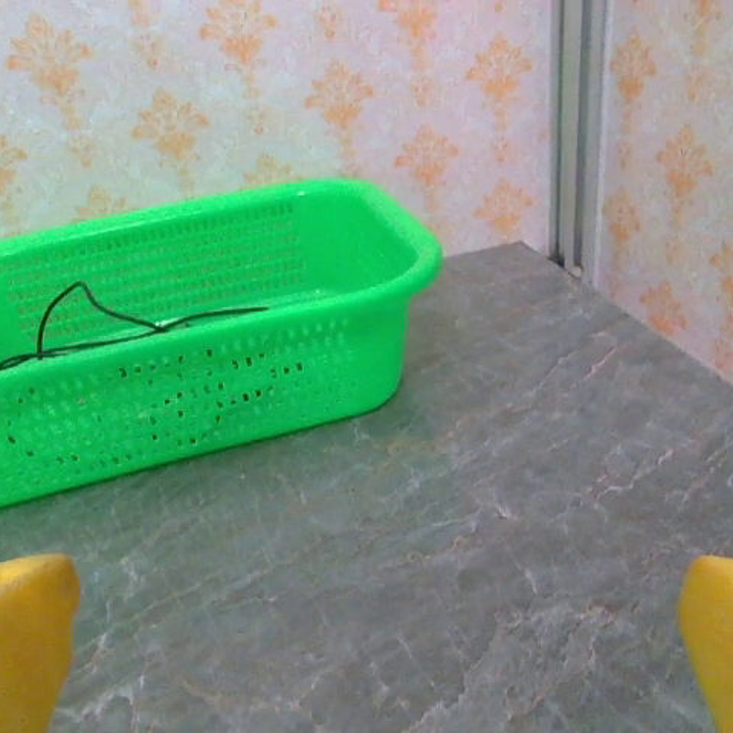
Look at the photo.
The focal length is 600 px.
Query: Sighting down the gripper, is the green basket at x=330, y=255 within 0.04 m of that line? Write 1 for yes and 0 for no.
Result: 0
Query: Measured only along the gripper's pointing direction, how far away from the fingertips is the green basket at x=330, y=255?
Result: 0.440 m
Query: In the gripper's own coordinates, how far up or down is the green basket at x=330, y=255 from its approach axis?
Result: down by 0.073 m
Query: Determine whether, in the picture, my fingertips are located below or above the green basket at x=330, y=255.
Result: below
